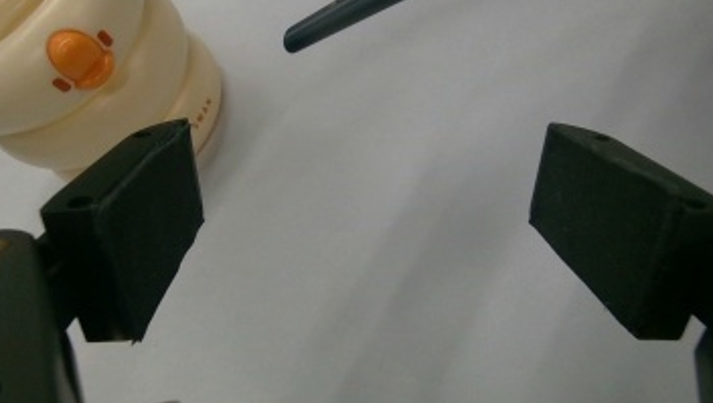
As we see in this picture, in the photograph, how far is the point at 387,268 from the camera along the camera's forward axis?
18.6 centimetres

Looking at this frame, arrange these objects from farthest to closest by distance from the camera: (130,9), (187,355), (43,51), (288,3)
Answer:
(288,3) > (187,355) > (130,9) > (43,51)

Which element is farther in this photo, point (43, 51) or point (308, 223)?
point (308, 223)

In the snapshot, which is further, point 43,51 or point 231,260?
point 231,260

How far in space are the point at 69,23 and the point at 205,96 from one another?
0.074m

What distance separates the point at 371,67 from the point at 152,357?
173 mm

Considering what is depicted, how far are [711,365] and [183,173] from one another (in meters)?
0.099

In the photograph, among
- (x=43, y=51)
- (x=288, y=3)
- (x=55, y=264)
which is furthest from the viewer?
(x=288, y=3)

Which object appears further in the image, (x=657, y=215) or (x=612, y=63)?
(x=612, y=63)

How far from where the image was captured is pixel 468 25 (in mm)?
220

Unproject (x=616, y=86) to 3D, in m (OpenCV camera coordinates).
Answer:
(0.112, -0.050, 0.191)

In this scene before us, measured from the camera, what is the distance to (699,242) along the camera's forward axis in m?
0.071

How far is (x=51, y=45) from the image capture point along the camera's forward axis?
0.473ft

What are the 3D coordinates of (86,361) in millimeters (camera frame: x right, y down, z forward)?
(-126, 75, 202)

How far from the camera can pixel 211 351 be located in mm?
190

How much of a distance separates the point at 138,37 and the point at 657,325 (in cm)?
19.2

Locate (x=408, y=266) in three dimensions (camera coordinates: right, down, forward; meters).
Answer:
(0.021, 0.027, 0.184)

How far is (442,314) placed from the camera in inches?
6.86

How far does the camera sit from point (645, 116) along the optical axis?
184 mm

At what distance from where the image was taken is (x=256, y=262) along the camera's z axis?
0.658 feet

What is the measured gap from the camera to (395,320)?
178 millimetres

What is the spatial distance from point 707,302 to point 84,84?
18.4 centimetres

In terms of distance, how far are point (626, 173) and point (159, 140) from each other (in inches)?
3.49
